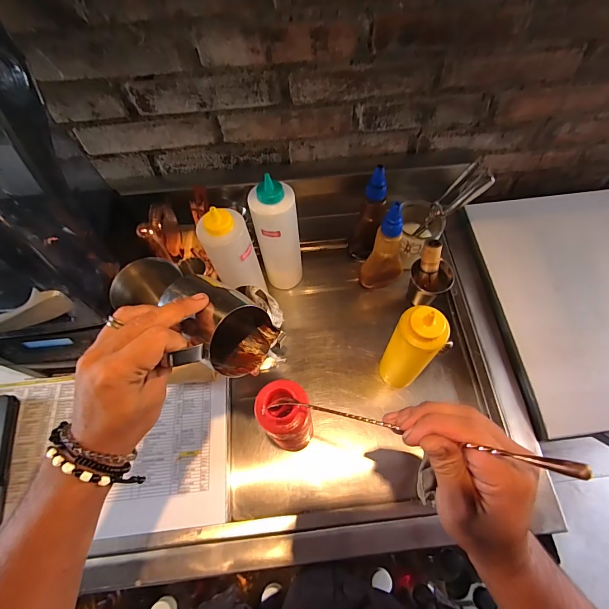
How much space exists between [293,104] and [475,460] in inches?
22.46

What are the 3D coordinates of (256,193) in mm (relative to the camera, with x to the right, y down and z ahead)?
(-67, -157, 530)

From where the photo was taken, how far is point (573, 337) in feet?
1.900

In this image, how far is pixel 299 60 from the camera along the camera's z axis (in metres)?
0.530

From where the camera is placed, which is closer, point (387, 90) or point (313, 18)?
point (313, 18)

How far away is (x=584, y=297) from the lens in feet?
1.969

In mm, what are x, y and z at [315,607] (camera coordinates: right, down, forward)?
(12, 303, 335)

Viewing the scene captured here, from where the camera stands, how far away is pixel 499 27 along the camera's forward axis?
0.508 metres

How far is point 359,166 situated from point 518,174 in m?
0.345

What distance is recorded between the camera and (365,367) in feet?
2.014

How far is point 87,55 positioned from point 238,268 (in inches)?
13.46

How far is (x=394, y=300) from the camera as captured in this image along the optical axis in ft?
2.319

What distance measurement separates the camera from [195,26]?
49.3 centimetres

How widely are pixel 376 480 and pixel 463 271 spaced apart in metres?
0.410

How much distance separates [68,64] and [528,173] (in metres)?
0.821

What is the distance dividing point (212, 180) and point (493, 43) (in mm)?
503

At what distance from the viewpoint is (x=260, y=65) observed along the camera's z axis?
53.7 centimetres

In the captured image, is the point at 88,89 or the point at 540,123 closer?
the point at 88,89

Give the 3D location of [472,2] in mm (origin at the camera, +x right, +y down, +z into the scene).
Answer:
(222, -391, 481)

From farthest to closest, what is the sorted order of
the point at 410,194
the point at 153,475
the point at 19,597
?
1. the point at 410,194
2. the point at 153,475
3. the point at 19,597

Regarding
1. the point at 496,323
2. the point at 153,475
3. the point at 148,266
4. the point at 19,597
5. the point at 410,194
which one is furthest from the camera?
the point at 410,194

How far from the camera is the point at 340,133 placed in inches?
25.05
